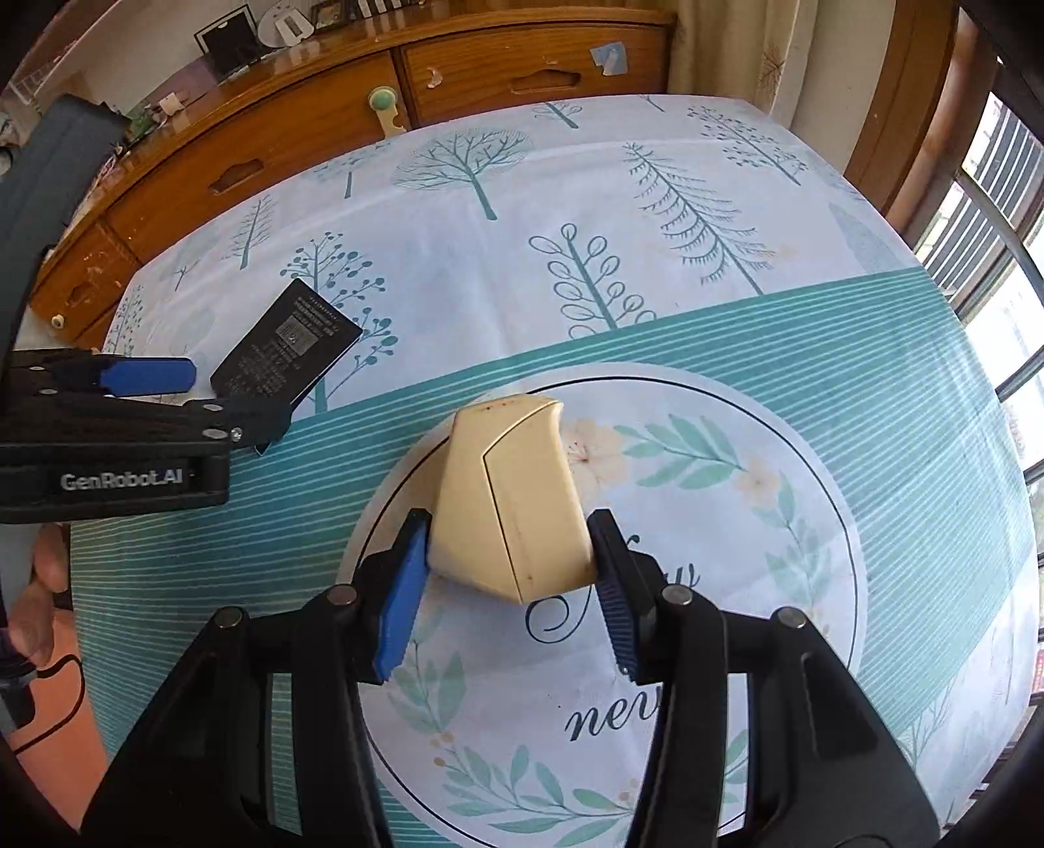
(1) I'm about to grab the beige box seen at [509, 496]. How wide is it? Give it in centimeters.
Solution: The beige box seen at [509, 496]: about 4 centimeters.
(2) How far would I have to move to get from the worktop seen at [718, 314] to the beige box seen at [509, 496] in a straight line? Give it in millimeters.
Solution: Somewhere around 125 millimeters.
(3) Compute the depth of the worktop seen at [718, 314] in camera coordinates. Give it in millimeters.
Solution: 160 millimeters from the camera.
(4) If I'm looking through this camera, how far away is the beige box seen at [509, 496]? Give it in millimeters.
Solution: Its depth is about 111 millimeters.
